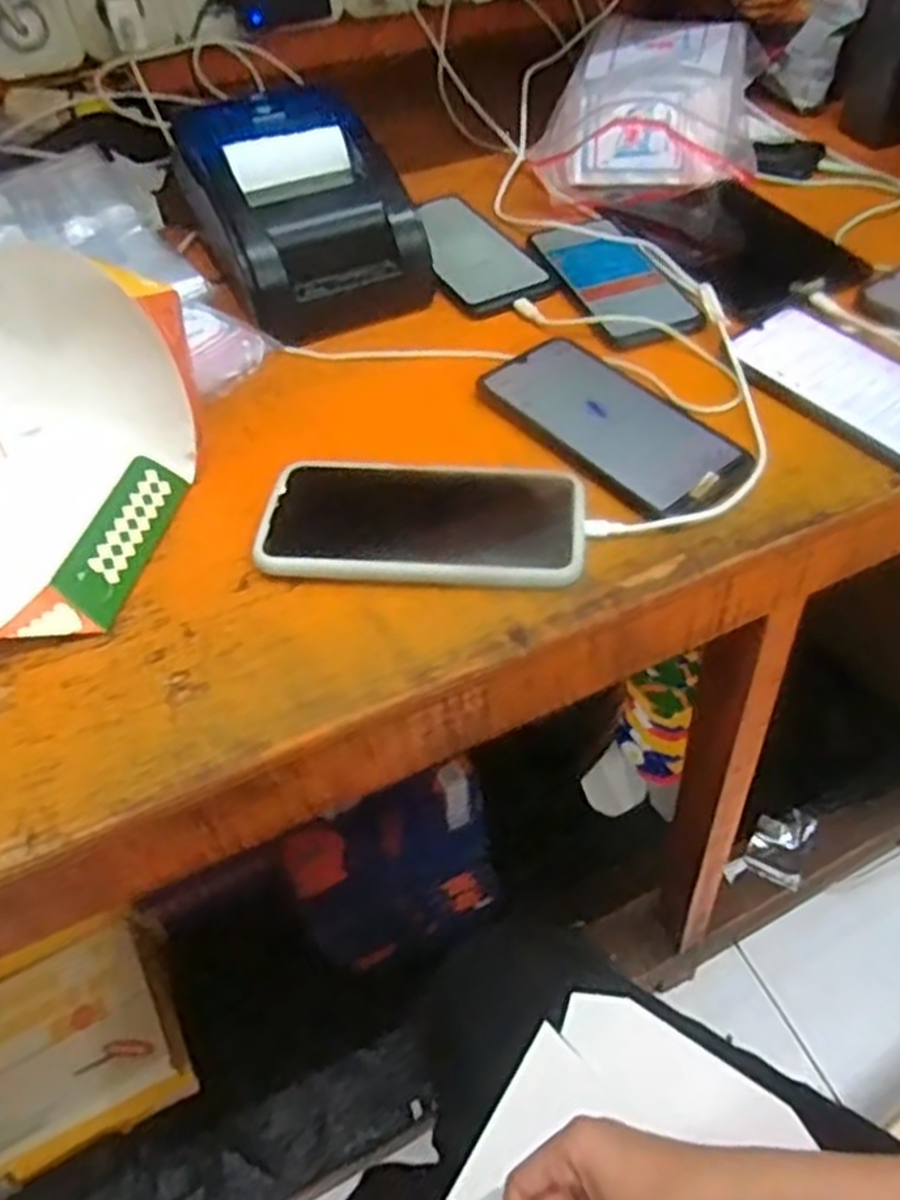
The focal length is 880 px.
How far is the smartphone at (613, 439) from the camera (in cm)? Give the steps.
Edges: (503, 363), (720, 498)
True size across the line of sight: about 15.5 cm
Size in the image = sqrt((720 - 503)^2 + (498 - 363)^2) = 256 px
Depth = focal length * true size / size in the image = 880 * 15.5 / 256 = 53.3 cm
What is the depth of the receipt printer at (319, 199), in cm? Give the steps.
Edges: (250, 96), (357, 328)
True size across the line of sight: about 17.9 cm
Size in the image = sqrt((357 - 250)^2 + (328 - 96)^2) = 255 px
Depth = focal length * true size / size in the image = 880 * 17.9 / 255 = 61.8 cm
